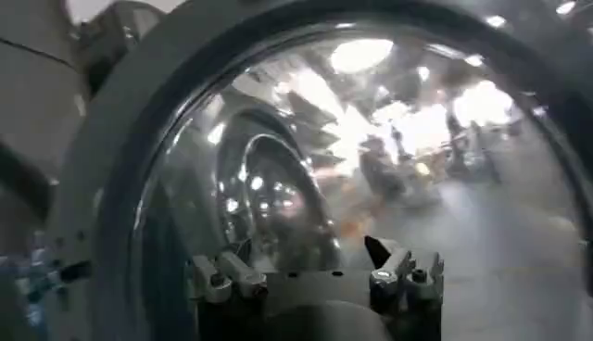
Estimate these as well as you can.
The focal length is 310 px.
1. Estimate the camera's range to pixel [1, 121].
~27.5 centimeters
